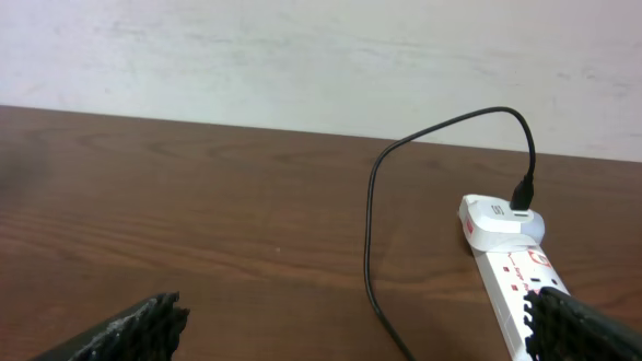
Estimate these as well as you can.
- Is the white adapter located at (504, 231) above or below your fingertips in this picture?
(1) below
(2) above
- (2)
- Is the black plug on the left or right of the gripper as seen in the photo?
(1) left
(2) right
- (2)
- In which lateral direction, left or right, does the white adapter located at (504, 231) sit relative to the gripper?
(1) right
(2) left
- (1)
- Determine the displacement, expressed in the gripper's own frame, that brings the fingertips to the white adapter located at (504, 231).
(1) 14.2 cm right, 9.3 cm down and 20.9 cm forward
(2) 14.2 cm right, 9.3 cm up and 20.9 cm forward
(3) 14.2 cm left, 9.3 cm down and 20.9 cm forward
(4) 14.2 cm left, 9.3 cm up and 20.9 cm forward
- (1)
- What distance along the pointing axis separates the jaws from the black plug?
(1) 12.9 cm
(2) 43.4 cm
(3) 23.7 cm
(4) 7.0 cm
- (3)
